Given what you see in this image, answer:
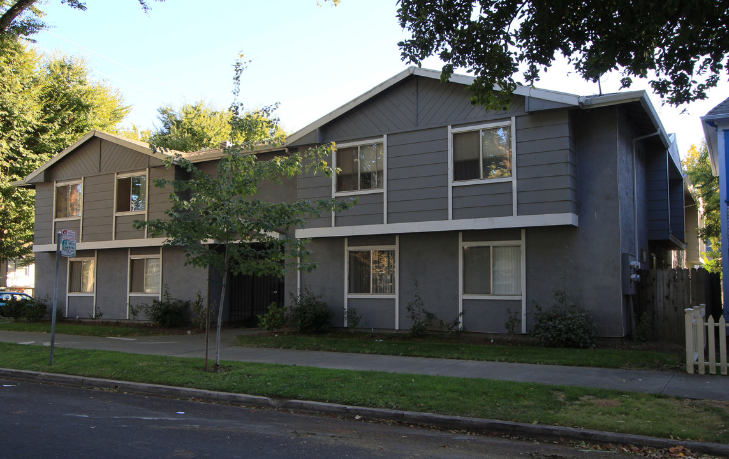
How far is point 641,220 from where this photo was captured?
1667 cm

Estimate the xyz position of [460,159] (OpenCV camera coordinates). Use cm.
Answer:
(251, -185, 1514)

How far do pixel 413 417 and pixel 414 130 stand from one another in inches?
380

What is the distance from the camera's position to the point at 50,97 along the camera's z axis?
102 feet

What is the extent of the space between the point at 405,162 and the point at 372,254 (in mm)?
2830

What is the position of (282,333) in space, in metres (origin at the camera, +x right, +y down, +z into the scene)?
(-2.43, 3.06, 17.02)

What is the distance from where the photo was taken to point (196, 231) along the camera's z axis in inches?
407

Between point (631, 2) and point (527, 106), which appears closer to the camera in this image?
point (631, 2)

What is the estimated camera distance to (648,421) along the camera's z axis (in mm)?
6949

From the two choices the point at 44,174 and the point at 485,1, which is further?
the point at 44,174

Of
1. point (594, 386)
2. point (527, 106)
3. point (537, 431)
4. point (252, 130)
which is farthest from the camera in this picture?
point (527, 106)

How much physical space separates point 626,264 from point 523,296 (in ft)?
8.22

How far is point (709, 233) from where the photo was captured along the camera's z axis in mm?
25047

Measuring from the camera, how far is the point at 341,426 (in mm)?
7488

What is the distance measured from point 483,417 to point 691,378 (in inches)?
175

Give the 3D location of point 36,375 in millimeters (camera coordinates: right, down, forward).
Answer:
(-6454, 2869, 11344)

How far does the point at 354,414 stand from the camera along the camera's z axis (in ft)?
26.3

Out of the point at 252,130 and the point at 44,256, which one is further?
the point at 44,256

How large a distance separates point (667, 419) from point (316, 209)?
6.46 metres

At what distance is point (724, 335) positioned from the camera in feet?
32.2

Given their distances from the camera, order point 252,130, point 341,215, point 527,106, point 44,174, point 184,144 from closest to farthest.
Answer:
1. point 252,130
2. point 527,106
3. point 341,215
4. point 44,174
5. point 184,144

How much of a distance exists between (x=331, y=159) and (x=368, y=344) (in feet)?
18.8

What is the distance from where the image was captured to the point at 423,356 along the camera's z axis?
1252 cm
